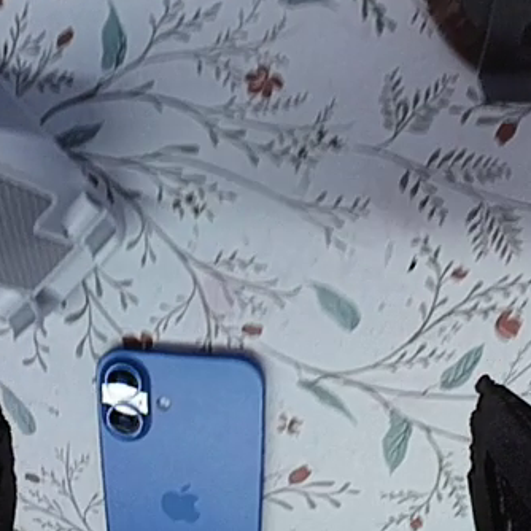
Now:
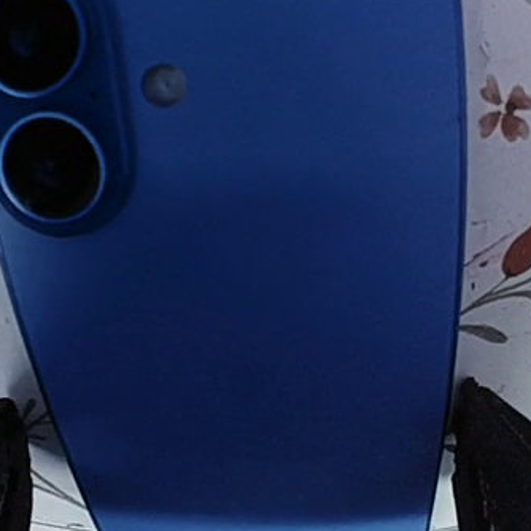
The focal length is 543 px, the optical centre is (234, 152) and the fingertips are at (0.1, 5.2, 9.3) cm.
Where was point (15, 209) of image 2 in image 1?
[109, 429]
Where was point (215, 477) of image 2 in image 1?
out of view
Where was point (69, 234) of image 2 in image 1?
[125, 440]
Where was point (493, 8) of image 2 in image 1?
[285, 390]
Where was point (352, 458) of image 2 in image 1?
out of view
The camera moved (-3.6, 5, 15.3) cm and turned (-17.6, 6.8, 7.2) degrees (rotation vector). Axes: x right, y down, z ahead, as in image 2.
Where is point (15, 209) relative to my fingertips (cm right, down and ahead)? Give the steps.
Match in image 1: (109, 429)
Lens distortion: too large to triangulate
Depth by eye ≈ 7.4 cm
Right of the camera ≈ -3.2 cm
Down from the camera ≈ 0.8 cm
From the fingertips = (right, down, depth) - fingertips = (-3.2, 0.8, 7.4) - (0.1, 5.2, 9.3) = (-3.3, -4.4, -1.9) cm
Between the fingers? no
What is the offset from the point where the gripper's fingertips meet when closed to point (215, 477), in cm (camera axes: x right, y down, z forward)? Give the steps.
Match in image 1: out of view, so can't triangulate
Depth by eye ≈ 8.9 cm
Right of the camera ≈ -0.4 cm
Down from the camera ≈ 6.1 cm
From the fingertips = (right, down, depth) - fingertips = (-0.4, 6.1, 8.9) - (0.1, 5.2, 9.3) = (-0.5, 0.9, -0.4) cm
Between the fingers? yes
